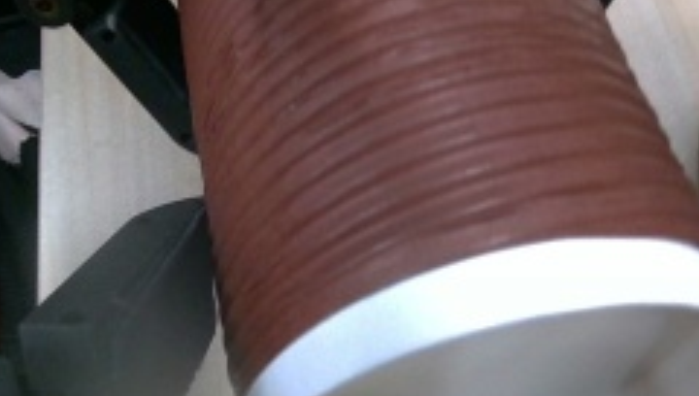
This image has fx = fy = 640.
How far is the spot at (694, 248) away from the spot at (1, 82) (centimetres)? Return JSON. -> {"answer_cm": 31.2}
Is the spot at (42, 278) farther from the camera than the spot at (36, 176), or is it the other way around? Return JSON. -> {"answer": "spot at (36, 176)"}
How far away from the viewer does the spot at (694, 248) sit (centimetres)? Return JSON. -> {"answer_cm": 6.5}
Between the spot at (36, 176) and the spot at (42, 278), how far is it (centimetres)? Return JSON. -> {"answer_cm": 10.3}
Taking depth into account, what's the distance between the spot at (665, 313) and the spot at (610, 36) (centimetres)? Return JSON. -> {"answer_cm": 3.8}
